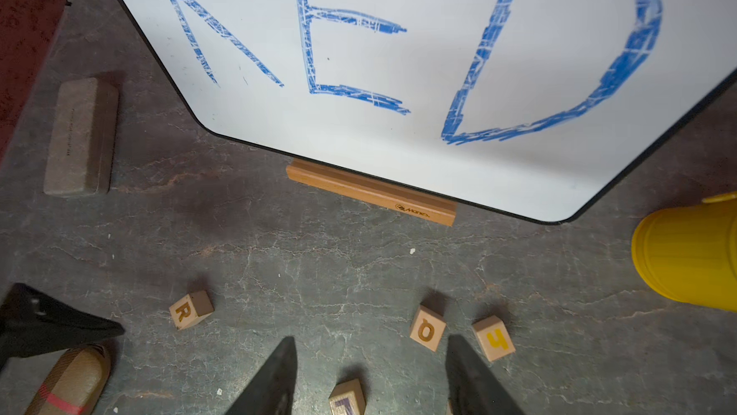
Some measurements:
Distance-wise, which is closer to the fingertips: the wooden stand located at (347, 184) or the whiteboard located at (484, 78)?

I'd say the whiteboard.

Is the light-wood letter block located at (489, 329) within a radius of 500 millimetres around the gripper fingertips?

yes

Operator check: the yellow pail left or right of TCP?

Easy: right.

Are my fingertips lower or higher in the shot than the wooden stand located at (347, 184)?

In the shot, the fingertips appear lower than the wooden stand located at (347, 184).

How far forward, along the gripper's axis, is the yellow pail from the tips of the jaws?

Approximately 138 millimetres.

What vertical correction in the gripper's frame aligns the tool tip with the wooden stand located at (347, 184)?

In the gripper's own frame, the vertical correction needed to align with the wooden stand located at (347, 184) is 38 millimetres down.

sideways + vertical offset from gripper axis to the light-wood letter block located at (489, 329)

It's 123 millimetres to the right and 157 millimetres down.

